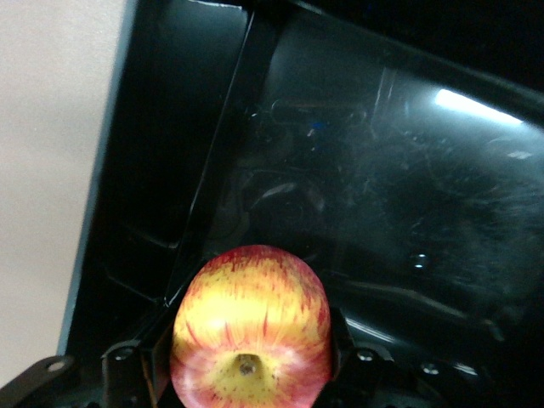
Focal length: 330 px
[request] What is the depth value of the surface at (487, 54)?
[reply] ~169 mm.
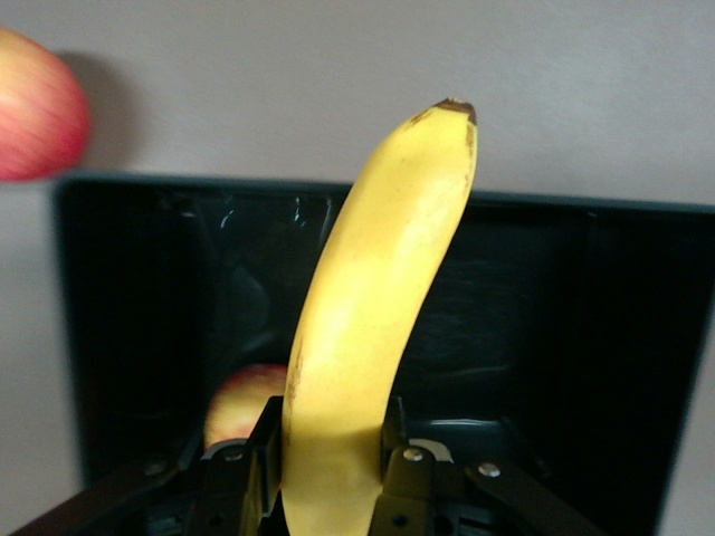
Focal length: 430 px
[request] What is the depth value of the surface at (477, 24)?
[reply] ~273 mm.
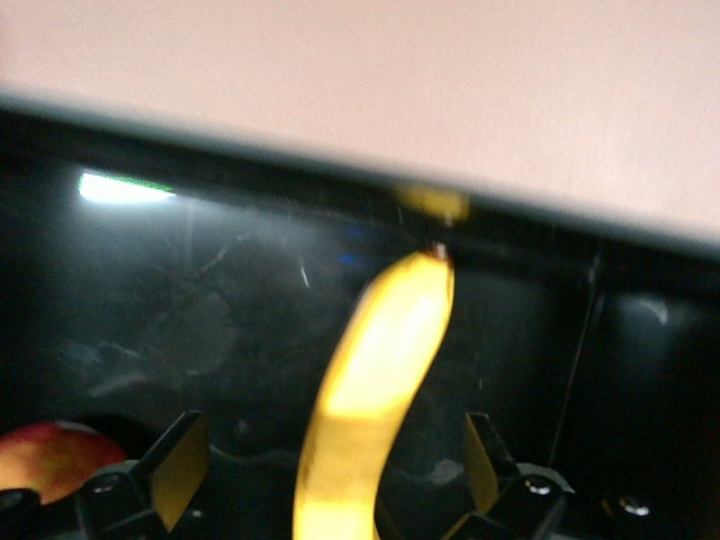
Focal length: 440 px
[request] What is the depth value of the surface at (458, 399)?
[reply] ~210 mm.
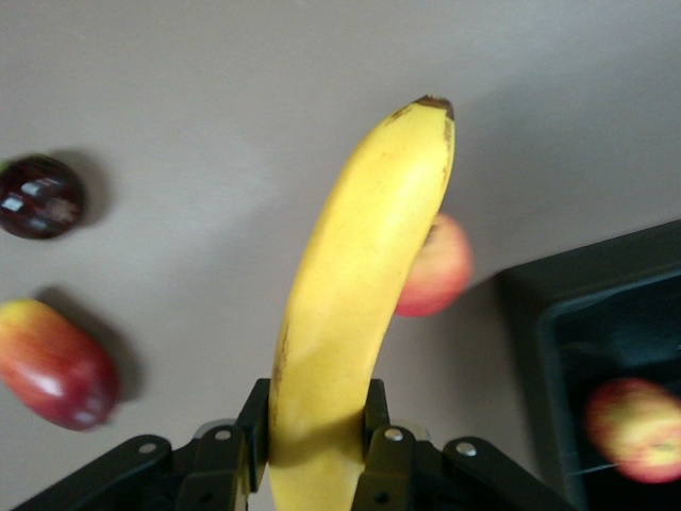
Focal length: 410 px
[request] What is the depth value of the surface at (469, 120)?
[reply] ~315 mm.
